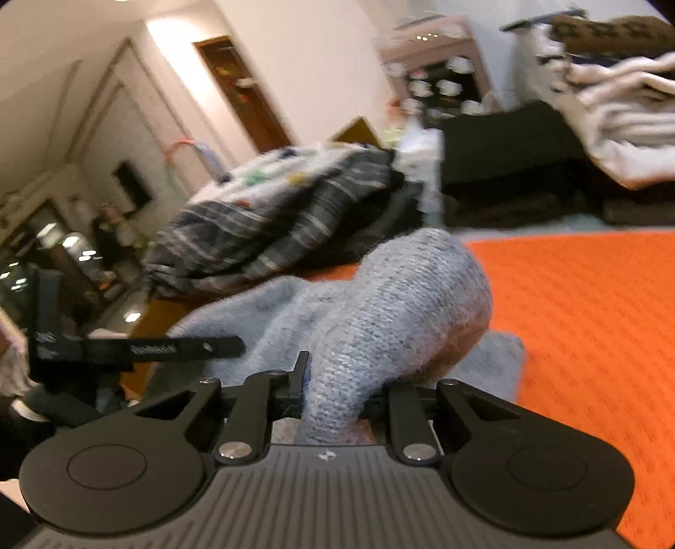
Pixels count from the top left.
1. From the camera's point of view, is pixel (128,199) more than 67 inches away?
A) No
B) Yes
B
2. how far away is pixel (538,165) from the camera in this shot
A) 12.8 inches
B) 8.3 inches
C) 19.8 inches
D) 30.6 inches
A
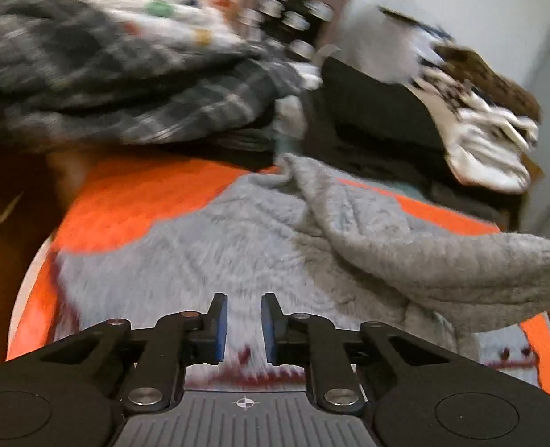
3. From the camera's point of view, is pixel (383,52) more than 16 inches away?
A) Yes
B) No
A
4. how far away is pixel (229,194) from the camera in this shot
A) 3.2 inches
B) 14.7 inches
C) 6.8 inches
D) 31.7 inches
B
